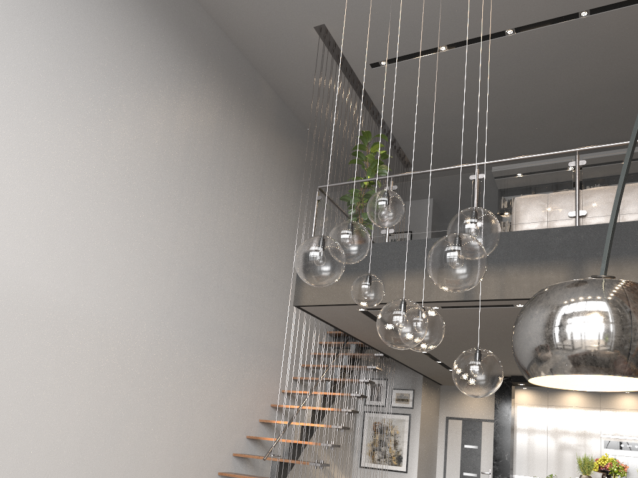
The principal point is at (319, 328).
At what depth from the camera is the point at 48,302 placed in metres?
4.37

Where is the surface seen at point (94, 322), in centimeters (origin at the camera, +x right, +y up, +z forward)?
(-196, 4, 476)

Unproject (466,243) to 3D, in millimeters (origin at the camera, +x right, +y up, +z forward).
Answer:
(567, 326, 2097)

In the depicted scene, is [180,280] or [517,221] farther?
[180,280]

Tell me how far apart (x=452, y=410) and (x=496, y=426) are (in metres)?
1.78

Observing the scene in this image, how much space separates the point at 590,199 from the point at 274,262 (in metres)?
4.07

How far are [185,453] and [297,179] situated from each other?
14.1 ft

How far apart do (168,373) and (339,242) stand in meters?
3.44

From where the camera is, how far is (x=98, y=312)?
15.7 ft

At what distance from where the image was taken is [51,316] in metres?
4.39

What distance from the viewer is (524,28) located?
19.6 ft

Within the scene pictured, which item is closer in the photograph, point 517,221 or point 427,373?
point 517,221

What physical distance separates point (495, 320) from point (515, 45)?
10.9ft

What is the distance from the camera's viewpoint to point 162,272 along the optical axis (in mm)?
5517

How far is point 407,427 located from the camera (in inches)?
369

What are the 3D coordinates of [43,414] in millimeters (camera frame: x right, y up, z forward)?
(-2181, -687, 4324)

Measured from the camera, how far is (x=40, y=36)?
433 centimetres

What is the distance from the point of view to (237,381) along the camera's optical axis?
261 inches

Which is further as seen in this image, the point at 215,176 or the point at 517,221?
the point at 215,176

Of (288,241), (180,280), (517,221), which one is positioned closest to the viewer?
(517,221)

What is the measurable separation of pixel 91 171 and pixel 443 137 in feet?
17.5

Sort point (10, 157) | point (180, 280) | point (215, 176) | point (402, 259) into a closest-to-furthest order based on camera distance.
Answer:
1. point (10, 157)
2. point (402, 259)
3. point (180, 280)
4. point (215, 176)

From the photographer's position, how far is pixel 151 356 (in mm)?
5367
